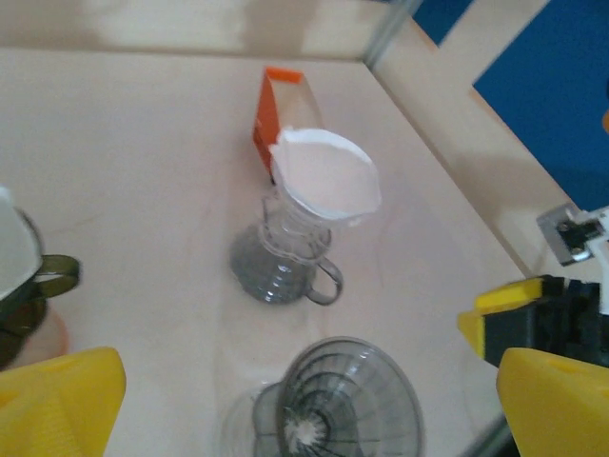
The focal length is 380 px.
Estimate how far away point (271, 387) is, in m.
0.300
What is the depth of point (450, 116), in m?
0.788
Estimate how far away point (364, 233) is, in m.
0.577
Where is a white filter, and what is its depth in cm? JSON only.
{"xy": [322, 168], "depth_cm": 33.3}
